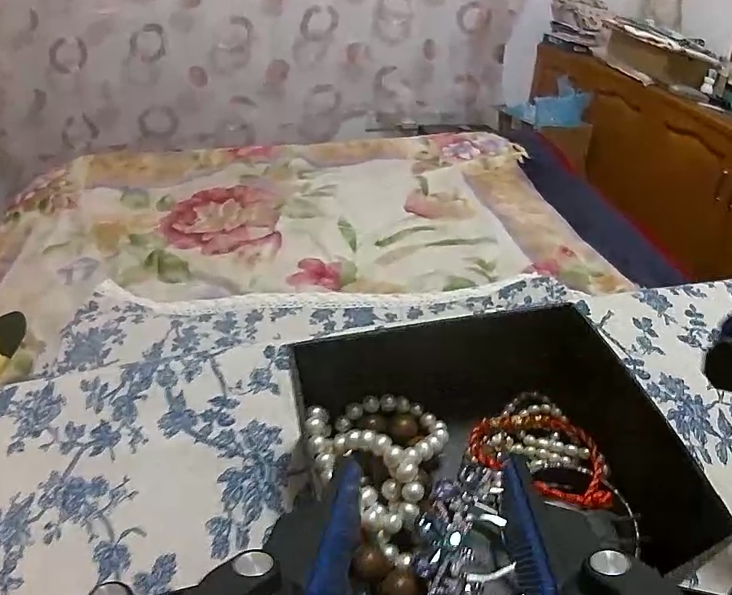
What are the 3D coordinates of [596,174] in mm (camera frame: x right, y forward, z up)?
(862, 1705, 491)

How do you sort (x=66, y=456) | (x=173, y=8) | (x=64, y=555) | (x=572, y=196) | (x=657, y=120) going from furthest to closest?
(x=173, y=8), (x=657, y=120), (x=572, y=196), (x=66, y=456), (x=64, y=555)

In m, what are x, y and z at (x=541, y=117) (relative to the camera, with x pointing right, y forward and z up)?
(0.623, 1.653, 0.678)

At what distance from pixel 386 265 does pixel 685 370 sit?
2.011 ft

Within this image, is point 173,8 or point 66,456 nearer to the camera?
point 66,456

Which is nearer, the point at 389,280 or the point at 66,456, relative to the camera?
the point at 66,456

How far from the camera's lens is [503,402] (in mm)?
229

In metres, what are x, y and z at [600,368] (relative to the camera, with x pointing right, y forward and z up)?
(0.099, 0.192, -0.029)

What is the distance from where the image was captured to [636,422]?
0.169 meters

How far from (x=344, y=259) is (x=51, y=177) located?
0.800 m

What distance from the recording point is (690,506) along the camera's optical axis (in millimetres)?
137

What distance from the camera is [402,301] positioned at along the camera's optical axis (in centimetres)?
72.2

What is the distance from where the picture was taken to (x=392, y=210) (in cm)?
99.7

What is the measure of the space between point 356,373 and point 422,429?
4.1 centimetres

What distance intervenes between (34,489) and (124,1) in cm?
184.9

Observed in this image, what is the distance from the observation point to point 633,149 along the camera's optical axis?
1488mm

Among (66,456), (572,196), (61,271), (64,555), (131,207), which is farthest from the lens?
(572,196)

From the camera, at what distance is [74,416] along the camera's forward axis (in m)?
0.223

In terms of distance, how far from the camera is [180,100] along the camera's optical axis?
1707mm

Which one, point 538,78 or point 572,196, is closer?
point 572,196

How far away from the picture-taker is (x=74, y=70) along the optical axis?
1490 millimetres

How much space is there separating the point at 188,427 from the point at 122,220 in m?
0.877

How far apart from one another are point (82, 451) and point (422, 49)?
1.974 m
